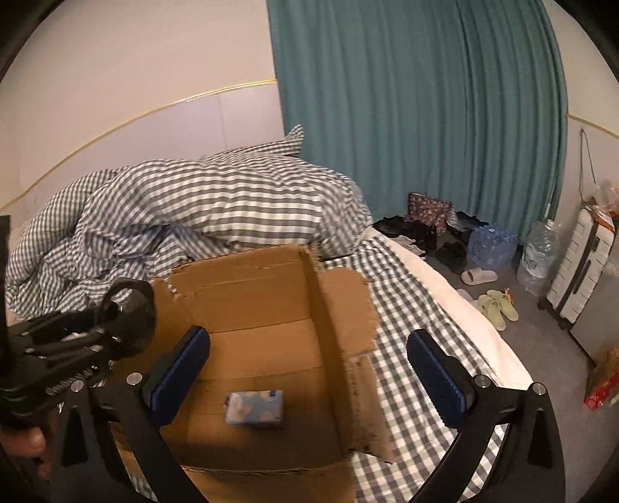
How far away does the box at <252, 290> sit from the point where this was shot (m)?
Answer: 0.368 meters
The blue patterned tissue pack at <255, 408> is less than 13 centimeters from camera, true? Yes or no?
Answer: No
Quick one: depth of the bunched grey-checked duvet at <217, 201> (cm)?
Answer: 34.3 centimeters
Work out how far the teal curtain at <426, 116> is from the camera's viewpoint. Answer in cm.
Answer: 141.5 centimeters
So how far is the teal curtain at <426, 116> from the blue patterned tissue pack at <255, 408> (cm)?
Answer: 196.3 centimeters
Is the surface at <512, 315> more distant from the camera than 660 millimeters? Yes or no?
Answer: Yes
